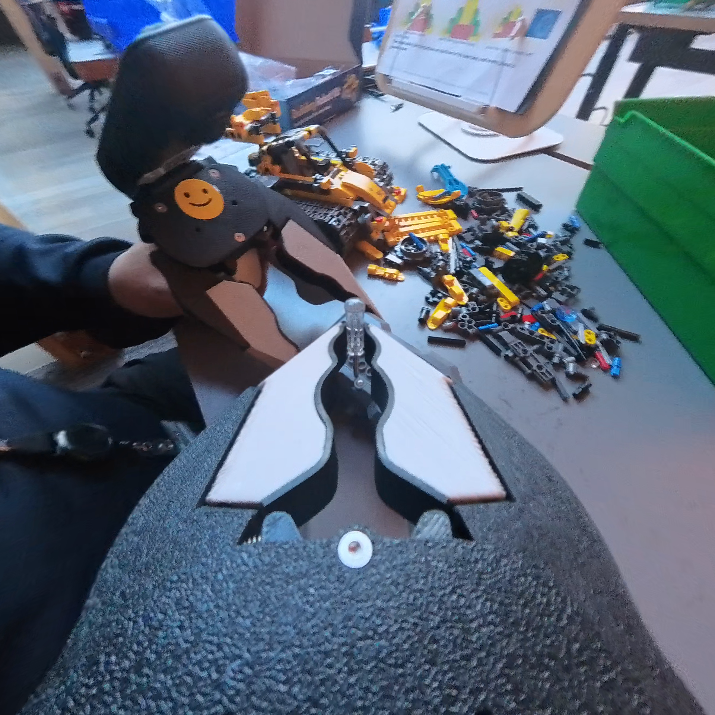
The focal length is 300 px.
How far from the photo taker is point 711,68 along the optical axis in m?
1.106

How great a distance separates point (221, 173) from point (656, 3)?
6.712 ft

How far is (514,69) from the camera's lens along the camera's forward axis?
1.196 ft

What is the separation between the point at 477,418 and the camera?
3.31 inches

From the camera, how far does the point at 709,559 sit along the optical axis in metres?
0.159

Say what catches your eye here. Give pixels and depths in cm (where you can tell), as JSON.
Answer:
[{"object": "clear handle", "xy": [354, 321]}, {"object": "green bin", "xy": [657, 212], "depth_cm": 25.6}, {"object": "yellow tracked model", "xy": [329, 186], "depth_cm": 29.9}, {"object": "stand", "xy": [483, 58], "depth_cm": 38.6}]

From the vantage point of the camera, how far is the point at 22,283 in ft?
0.779

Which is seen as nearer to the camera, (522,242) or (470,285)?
(470,285)

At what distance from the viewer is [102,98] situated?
10.383 feet

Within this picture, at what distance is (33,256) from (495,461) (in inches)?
13.73

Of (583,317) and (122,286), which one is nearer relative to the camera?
(122,286)

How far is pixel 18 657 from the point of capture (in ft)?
0.414

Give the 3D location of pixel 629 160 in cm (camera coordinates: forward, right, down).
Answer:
(28.2, 25.6, -18.5)

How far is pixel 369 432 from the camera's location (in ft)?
0.683

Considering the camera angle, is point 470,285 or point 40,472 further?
point 470,285

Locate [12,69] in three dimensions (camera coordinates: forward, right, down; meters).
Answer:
(3.941, -4.533, -3.789)

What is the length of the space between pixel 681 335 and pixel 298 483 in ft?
1.081

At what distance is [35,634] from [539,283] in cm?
39.7
